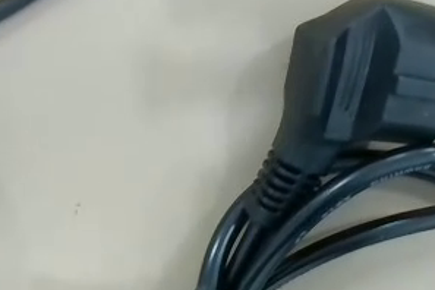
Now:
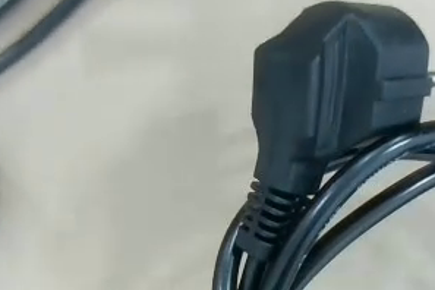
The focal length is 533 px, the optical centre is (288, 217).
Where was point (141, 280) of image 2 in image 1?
out of view
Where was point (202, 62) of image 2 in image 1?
[233, 60]
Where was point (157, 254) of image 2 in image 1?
[134, 289]
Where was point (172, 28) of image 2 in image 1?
[202, 10]
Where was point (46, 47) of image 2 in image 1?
[45, 7]
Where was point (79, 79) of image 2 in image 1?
[77, 54]
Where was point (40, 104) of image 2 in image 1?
[25, 76]
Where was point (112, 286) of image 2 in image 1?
out of view
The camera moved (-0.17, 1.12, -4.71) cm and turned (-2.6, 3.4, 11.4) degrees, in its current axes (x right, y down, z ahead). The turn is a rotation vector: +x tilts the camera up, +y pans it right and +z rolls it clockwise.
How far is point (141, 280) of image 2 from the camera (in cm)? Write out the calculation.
Match in image 1: out of view, so can't triangulate
Estimated depth ≈ 21.3 cm
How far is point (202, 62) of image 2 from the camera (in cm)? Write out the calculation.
Match in image 1: (233, 60)
Lens distortion: too large to triangulate
Estimated depth ≈ 19.1 cm
